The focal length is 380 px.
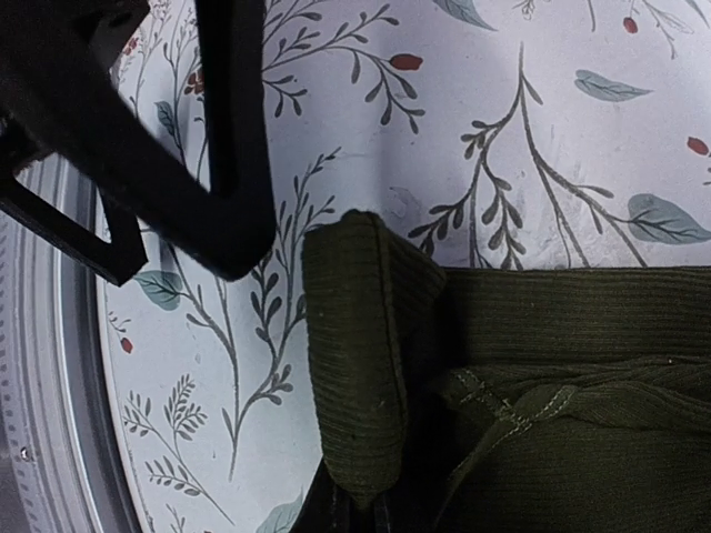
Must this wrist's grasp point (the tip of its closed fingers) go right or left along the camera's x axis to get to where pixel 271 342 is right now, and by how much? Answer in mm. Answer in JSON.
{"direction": "left", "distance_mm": 28}

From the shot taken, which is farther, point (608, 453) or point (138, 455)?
point (138, 455)

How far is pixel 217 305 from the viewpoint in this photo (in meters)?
0.124

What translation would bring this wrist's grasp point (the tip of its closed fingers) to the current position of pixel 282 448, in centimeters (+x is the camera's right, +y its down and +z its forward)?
(-2.5, 0.6, 1.6)

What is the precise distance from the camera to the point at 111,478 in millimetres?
154

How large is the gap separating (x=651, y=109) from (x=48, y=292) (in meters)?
0.291

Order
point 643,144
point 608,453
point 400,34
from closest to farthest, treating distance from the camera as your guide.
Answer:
point 608,453 < point 643,144 < point 400,34

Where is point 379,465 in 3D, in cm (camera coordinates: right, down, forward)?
(0.4, 3.8, 6.5)

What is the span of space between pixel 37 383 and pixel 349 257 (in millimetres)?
227

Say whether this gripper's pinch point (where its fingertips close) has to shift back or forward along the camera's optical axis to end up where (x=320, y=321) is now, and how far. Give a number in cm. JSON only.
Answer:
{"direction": "back", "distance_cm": 2.2}

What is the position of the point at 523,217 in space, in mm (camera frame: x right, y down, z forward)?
(46, -13, 96)

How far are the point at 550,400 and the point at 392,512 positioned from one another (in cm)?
4.2

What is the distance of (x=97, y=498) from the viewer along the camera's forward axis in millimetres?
140

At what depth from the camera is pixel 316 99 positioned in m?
0.124

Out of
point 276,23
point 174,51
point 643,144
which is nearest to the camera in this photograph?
point 643,144

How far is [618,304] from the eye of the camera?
77mm

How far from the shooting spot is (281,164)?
0.124 meters

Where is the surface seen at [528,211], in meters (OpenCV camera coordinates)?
(0.047, -0.014, 0.096)

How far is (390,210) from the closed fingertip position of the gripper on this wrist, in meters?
0.070

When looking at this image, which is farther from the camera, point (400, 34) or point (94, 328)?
point (94, 328)

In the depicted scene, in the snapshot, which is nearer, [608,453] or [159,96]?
[608,453]

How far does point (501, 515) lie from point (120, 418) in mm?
153

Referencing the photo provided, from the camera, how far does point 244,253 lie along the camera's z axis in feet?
0.232

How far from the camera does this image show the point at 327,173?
0.118 metres

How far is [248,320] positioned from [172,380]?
4.3cm

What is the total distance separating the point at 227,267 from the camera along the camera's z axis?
68 mm

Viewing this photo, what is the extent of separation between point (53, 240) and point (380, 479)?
121mm
